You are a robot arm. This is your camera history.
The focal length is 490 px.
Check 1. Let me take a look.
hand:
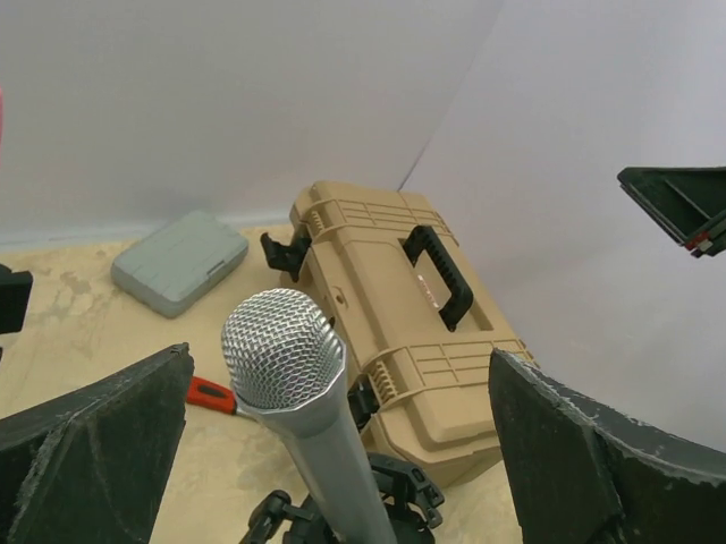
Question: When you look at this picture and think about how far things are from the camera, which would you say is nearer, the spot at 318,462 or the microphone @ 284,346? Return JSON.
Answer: {"result": "microphone @ 284,346"}

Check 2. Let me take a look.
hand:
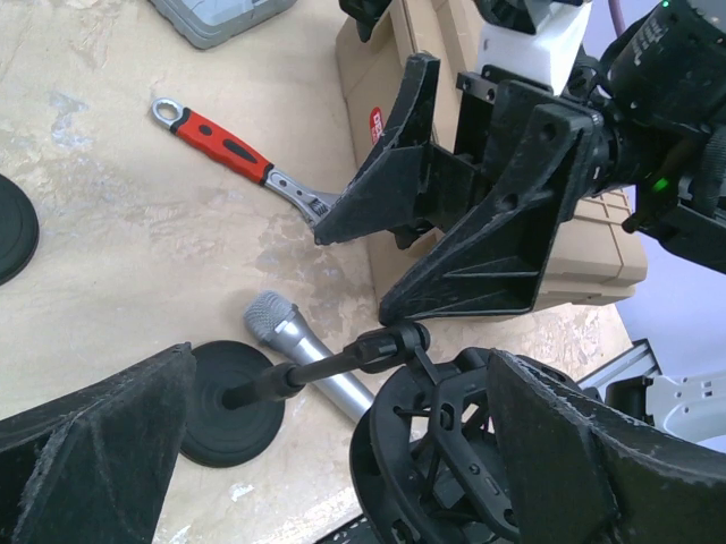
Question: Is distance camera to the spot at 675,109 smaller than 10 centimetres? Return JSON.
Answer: {"result": false}

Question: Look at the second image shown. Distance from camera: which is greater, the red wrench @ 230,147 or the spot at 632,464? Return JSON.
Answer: {"result": "red wrench @ 230,147"}

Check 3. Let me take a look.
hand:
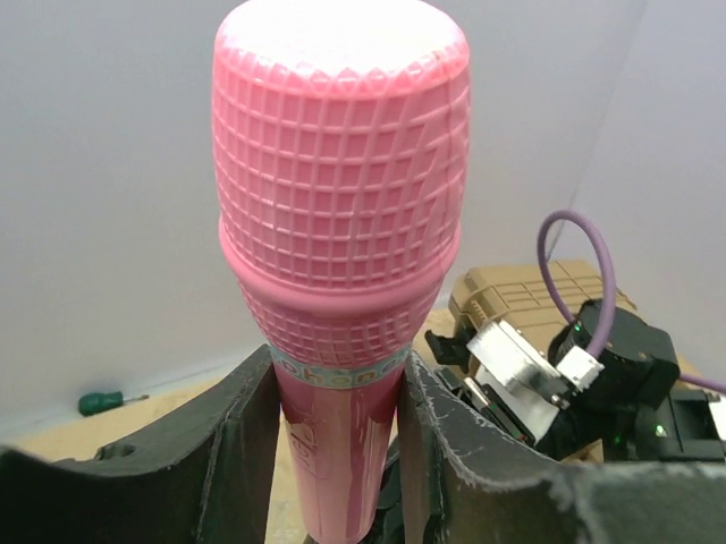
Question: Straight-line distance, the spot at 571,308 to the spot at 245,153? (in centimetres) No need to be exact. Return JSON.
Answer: {"result_cm": 66}

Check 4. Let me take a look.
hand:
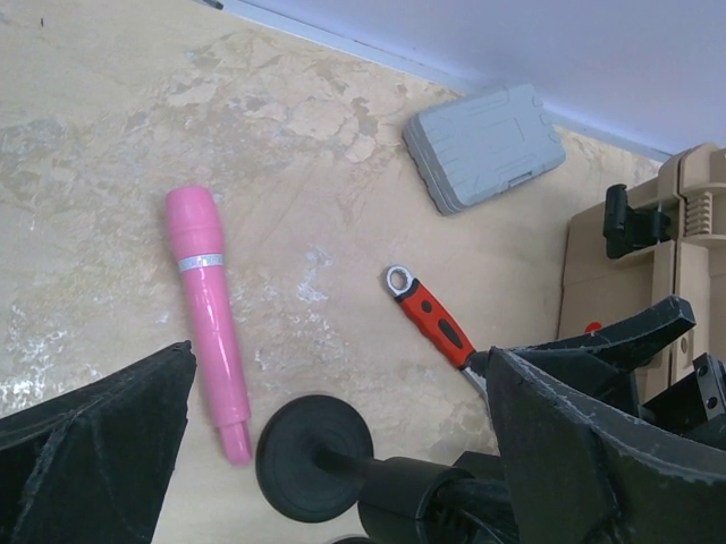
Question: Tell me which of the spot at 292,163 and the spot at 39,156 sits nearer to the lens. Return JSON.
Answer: {"result": "spot at 39,156"}

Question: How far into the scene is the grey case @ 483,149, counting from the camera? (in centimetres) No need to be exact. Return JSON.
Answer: {"result_cm": 55}

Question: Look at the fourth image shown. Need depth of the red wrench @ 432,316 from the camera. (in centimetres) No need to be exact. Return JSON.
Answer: {"result_cm": 51}

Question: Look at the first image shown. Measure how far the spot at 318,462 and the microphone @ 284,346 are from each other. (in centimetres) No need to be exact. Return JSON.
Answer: {"result_cm": 7}

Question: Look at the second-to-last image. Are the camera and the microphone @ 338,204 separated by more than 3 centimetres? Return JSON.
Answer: {"result": true}

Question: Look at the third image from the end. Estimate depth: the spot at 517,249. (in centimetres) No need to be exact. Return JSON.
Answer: {"result_cm": 23}

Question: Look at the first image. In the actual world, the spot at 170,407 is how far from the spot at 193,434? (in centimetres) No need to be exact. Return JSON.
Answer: {"result_cm": 53}

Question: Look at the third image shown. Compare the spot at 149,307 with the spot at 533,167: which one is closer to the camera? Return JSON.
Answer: {"result": "spot at 149,307"}

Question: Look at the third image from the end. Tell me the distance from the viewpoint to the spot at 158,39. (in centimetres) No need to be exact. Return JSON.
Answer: {"result_cm": 53}

